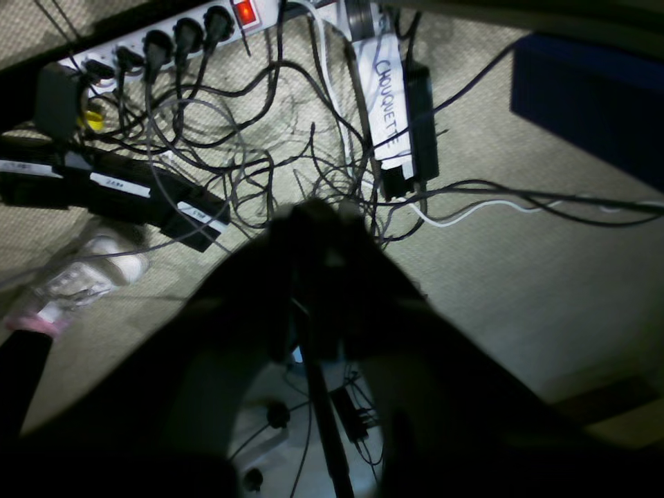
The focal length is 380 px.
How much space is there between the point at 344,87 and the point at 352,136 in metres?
0.08

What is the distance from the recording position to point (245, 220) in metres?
0.70

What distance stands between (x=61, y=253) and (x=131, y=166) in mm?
241

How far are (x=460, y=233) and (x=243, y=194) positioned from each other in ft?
1.72

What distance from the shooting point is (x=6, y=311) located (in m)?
0.68

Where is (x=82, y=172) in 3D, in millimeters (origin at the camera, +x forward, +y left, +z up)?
(517, 353, 108)

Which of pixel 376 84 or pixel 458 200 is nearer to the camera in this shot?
pixel 376 84

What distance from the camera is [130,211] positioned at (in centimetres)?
56.6

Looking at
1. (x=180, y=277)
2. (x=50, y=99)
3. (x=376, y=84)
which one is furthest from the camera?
(x=180, y=277)

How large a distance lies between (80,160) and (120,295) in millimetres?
326

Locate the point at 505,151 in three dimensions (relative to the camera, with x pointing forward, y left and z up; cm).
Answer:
(77.4, -35.0, 19.7)

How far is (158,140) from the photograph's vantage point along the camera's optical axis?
57.1cm

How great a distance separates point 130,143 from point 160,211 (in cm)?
10.8

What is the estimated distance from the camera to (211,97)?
564 mm

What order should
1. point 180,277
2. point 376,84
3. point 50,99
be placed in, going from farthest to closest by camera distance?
point 180,277, point 376,84, point 50,99

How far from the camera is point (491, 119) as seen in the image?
2.378 ft

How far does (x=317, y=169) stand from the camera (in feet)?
2.20

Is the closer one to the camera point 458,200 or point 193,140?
point 193,140

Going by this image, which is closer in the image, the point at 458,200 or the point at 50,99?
the point at 50,99

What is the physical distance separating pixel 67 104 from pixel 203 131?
0.19 metres

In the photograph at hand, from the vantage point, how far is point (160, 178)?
1.830 feet

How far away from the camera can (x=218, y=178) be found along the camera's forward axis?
0.64 metres

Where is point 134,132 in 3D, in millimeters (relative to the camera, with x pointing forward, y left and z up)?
(542, 291, 171)
